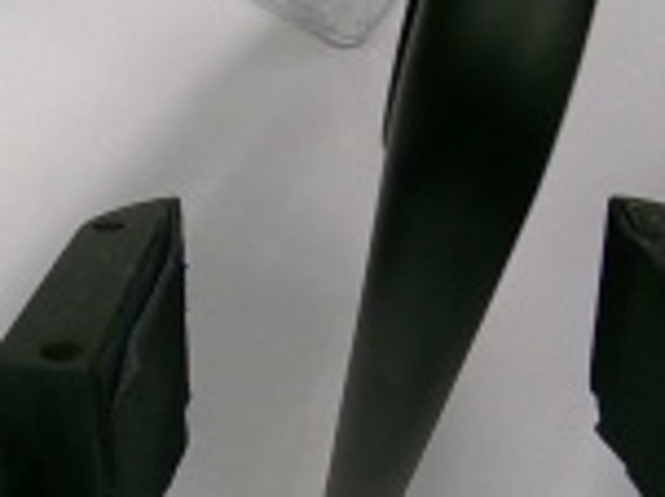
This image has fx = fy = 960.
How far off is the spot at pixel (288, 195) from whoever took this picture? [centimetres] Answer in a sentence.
In this image, the depth of the spot at pixel (288, 195) is roughly 26.5 cm.
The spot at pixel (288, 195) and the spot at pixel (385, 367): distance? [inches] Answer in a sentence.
The spot at pixel (385, 367) lies at a distance from the spot at pixel (288, 195) of about 6.3 in.
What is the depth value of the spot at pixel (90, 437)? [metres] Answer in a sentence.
The spot at pixel (90, 437) appears at a camera distance of 0.076 m.
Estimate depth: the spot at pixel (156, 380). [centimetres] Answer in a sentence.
Along the camera's viewing axis, the spot at pixel (156, 380) is 9.1 cm out.
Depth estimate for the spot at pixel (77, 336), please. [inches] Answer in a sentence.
The spot at pixel (77, 336) lies at roughly 3.2 in from the camera.
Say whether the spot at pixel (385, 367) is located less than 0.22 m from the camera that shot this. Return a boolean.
true
